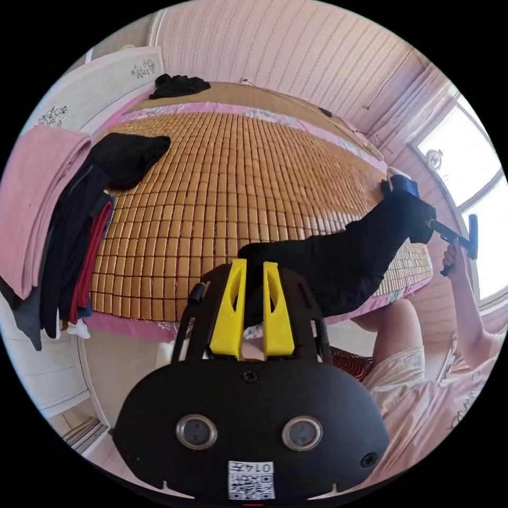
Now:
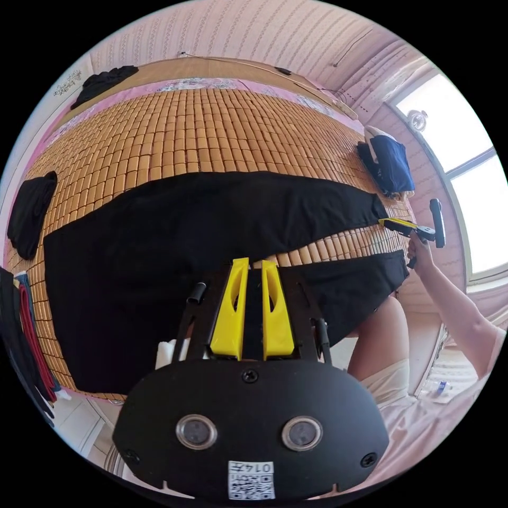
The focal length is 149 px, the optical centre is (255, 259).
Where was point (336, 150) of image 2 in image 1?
[365, 185]
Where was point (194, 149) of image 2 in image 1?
[285, 168]
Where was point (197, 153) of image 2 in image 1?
[286, 170]
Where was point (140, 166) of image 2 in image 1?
[253, 166]
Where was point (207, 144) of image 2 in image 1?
[291, 167]
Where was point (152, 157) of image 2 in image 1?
[259, 163]
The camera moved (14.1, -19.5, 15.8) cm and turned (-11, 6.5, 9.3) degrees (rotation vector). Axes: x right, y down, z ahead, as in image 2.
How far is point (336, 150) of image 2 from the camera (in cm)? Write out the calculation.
Match in image 1: (365, 185)
Lens distortion: too large to triangulate
Depth by eye: about 48.0 cm
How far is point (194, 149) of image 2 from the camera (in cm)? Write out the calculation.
Match in image 1: (285, 168)
Lens distortion: too large to triangulate
Depth by eye: about 28.5 cm
